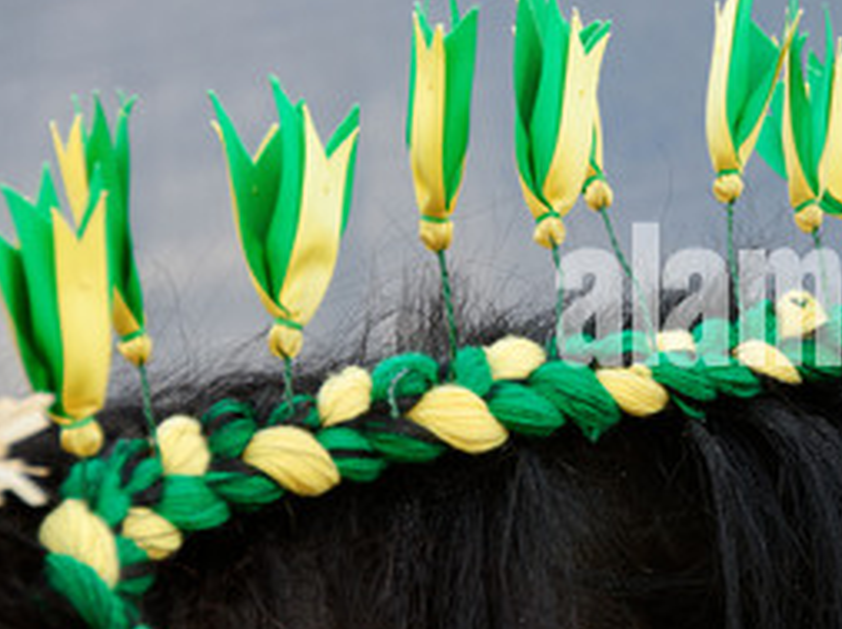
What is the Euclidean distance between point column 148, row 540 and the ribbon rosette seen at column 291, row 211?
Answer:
About 14.5 cm, straight-line.
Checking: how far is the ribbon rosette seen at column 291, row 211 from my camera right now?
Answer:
Roughly 95.1 cm.
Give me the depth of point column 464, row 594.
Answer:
Looks like 91.4 cm.
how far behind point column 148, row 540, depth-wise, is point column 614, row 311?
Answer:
Looks like 16.6 cm.
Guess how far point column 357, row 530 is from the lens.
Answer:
Roughly 92.3 cm from the viewpoint.
